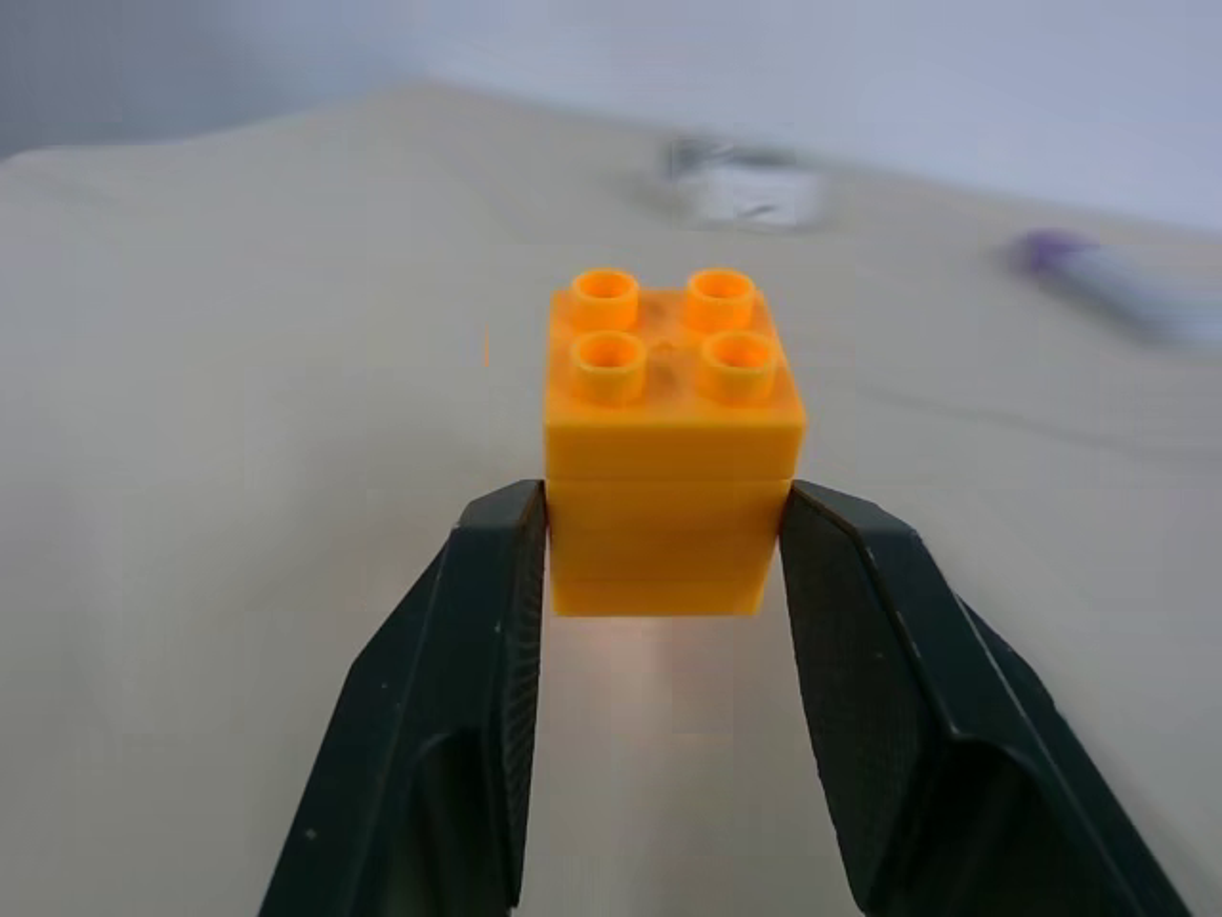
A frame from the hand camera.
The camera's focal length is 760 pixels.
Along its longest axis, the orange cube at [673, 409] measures 4.6 centimeters.
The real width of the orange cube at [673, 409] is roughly 3.0 centimeters.
